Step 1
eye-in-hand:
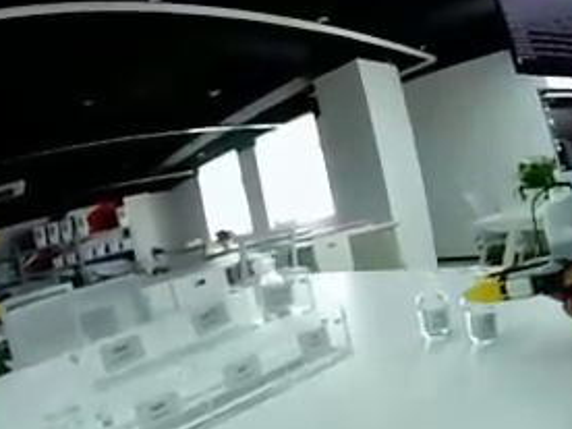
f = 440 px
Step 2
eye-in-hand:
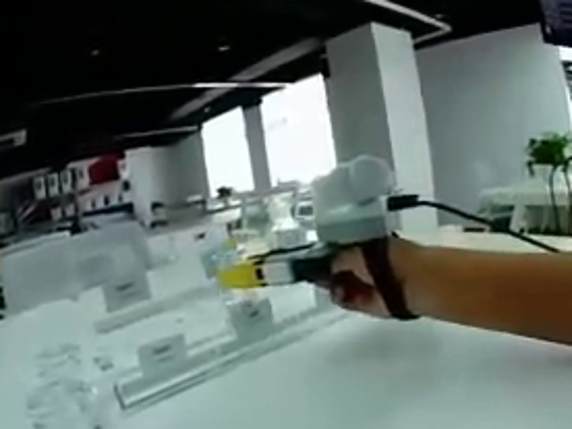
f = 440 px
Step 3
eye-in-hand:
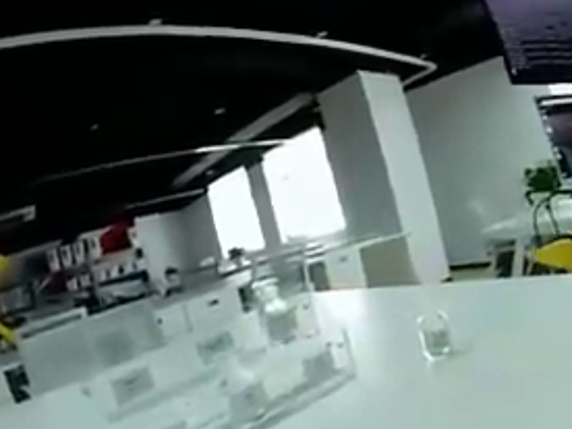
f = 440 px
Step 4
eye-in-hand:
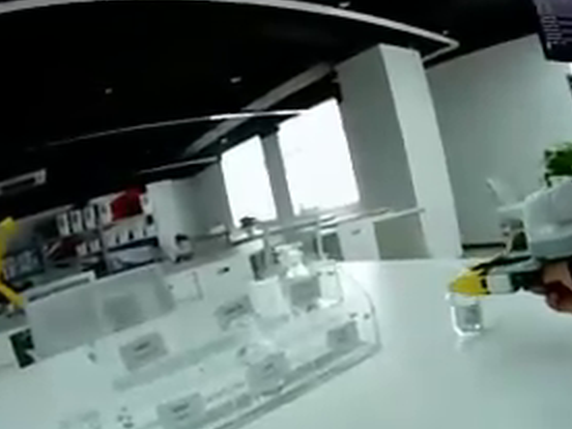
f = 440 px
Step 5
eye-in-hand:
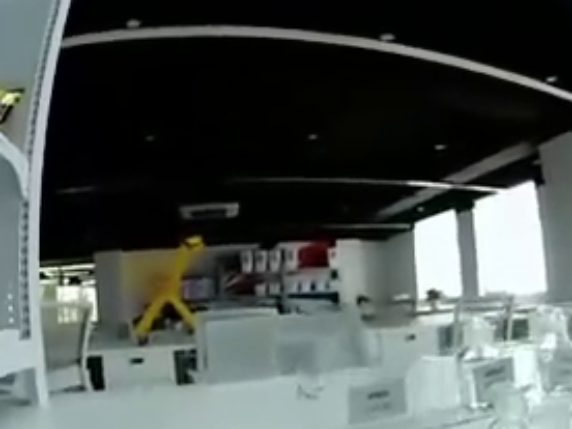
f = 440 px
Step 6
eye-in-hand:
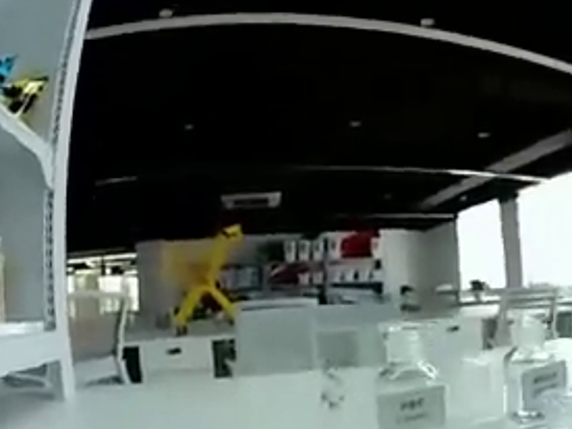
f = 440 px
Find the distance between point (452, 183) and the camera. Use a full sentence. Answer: From the viewpoint of this photo, point (452, 183) is 5.35 m away.
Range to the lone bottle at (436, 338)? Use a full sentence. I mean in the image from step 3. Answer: The lone bottle at (436, 338) has a depth from the camera of 0.54 m.
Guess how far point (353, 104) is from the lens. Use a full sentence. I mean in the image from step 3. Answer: The scene depth at point (353, 104) is 4.87 m.
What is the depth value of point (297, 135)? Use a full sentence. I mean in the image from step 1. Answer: Looking through the camera, point (297, 135) is about 5.61 m away.
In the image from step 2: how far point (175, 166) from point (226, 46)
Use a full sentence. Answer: Taking depth into account, point (175, 166) and point (226, 46) are 1.95 m apart.
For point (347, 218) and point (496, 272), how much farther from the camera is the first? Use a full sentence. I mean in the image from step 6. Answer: Along the optical axis, point (347, 218) is offset behind point (496, 272) by 0.77 m.
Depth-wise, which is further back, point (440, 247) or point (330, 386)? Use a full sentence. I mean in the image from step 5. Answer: As for point (440, 247) and point (330, 386), the farther away is point (440, 247).
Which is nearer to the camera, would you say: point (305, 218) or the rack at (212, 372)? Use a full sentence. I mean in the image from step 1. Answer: In the depth comparison of point (305, 218) and the rack at (212, 372), the closer one is the rack at (212, 372).
